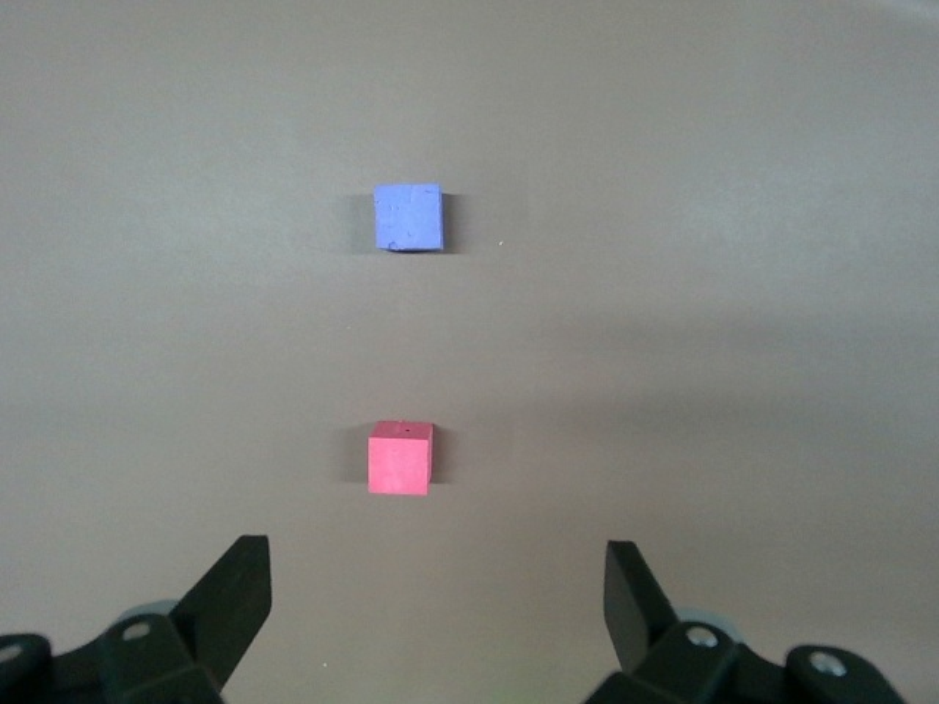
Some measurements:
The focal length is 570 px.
Question: As seen in the frame, should the pinkish-red cube near [399, 443] be carried up or down to reach the purple-blue cube near [408, 209]? Return JSON.
Answer: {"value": "up"}

Question: Is the pinkish-red cube near [399, 443] less wide than 140 millimetres? Return JSON.
Answer: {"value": true}

Question: Based on the image, is the purple-blue cube near [408, 209] more than 100 millimetres across? Return JSON.
Answer: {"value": false}

